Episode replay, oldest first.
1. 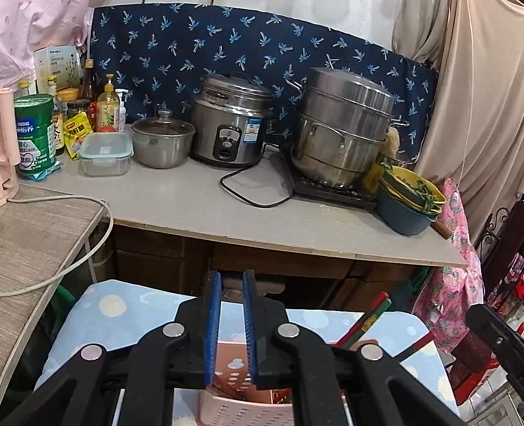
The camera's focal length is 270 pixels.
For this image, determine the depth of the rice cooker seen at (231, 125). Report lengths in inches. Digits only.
28
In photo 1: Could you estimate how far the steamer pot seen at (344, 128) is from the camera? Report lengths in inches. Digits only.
26
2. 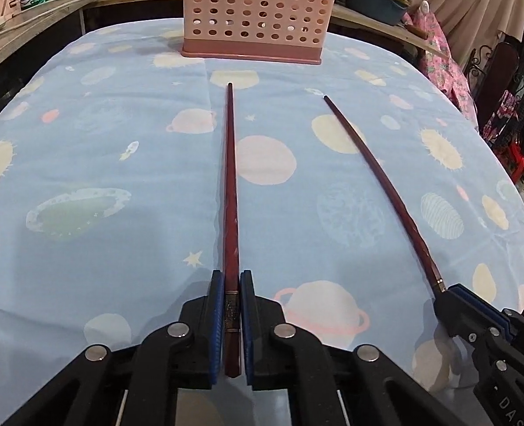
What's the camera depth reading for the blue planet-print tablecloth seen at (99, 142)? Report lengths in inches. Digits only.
7
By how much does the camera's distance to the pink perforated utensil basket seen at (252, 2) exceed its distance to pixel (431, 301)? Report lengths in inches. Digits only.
4
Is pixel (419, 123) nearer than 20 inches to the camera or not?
yes
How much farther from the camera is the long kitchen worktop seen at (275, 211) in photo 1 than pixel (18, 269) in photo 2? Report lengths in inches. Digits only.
22
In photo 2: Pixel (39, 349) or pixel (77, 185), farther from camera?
pixel (77, 185)
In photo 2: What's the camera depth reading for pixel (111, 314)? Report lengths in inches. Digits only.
4
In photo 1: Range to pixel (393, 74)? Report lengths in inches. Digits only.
36
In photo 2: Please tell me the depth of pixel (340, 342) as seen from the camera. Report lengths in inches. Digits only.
5
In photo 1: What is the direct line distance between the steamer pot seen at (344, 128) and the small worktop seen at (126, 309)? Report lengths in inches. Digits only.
25
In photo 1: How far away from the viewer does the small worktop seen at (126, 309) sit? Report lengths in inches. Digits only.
15
